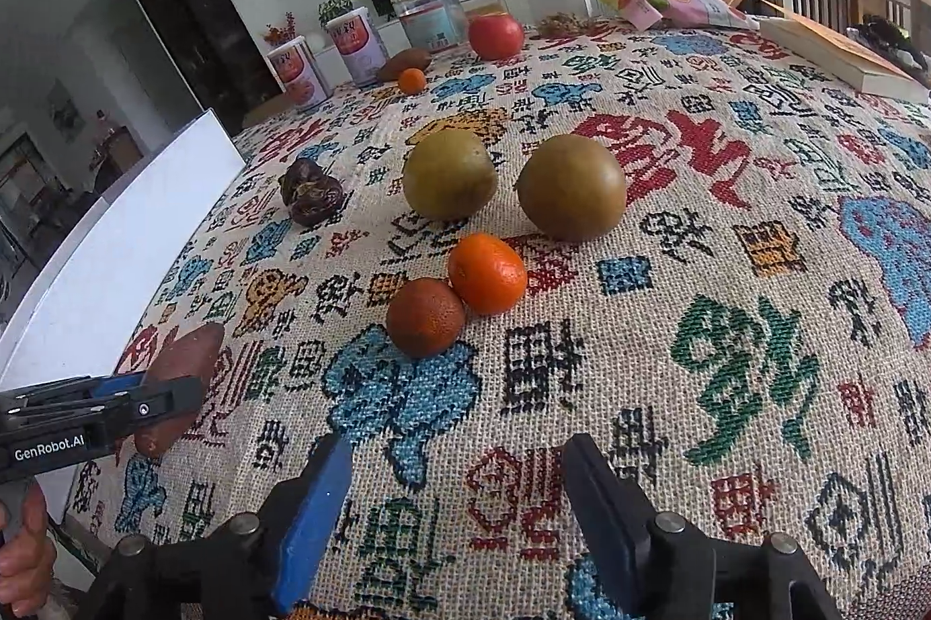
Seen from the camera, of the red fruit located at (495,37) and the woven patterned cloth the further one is the red fruit.
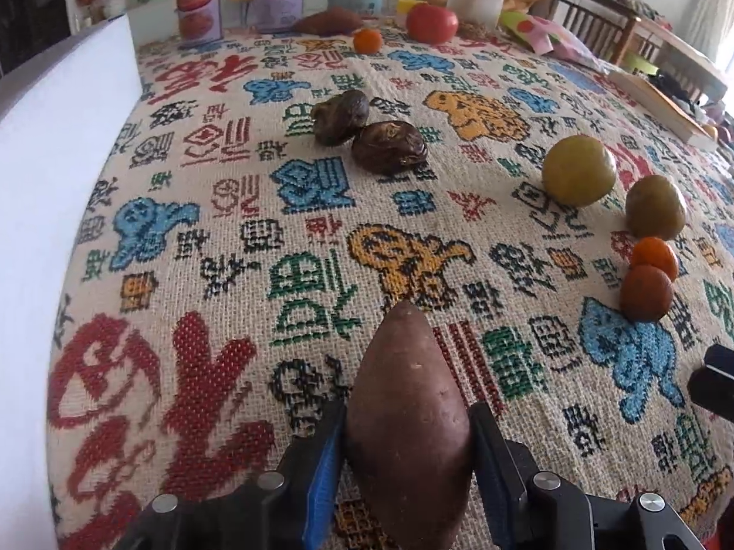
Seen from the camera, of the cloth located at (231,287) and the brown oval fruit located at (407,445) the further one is the cloth.
